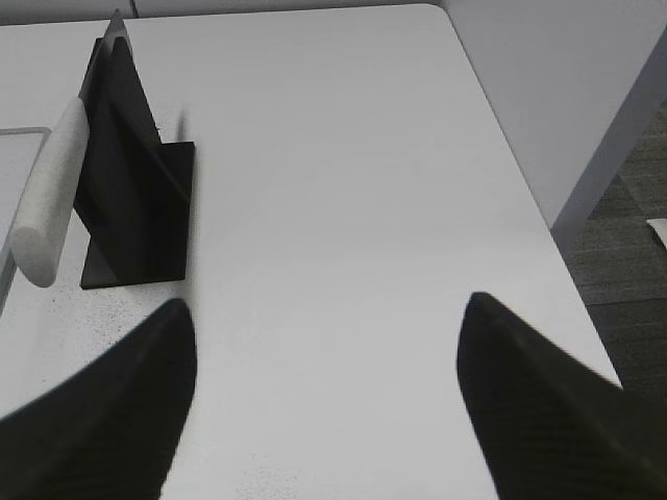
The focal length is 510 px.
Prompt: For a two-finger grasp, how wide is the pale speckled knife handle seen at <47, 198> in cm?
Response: 2.5 cm.

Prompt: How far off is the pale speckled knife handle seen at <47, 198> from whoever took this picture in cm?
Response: 26.1 cm.

